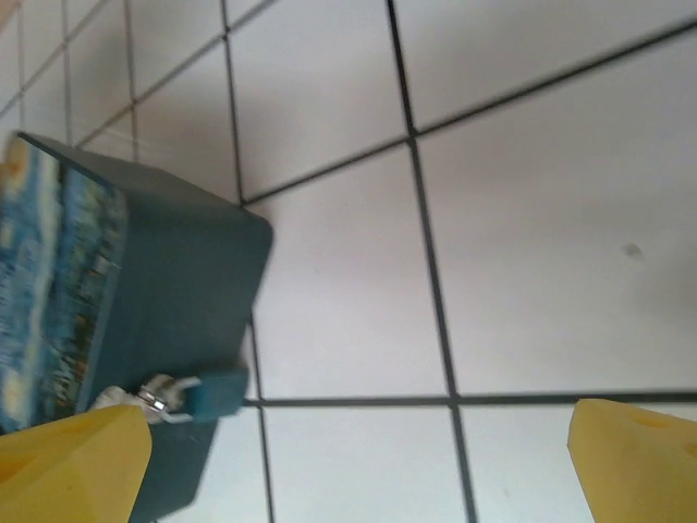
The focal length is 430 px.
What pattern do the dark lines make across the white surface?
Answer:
The dark lines form a grid that divides the surface into tiles.
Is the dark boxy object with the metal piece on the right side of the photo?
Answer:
No, the dark boxy object is on the left side of the photo.
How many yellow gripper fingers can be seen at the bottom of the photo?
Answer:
Two fingers
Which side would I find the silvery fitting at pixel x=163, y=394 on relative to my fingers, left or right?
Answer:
Left.
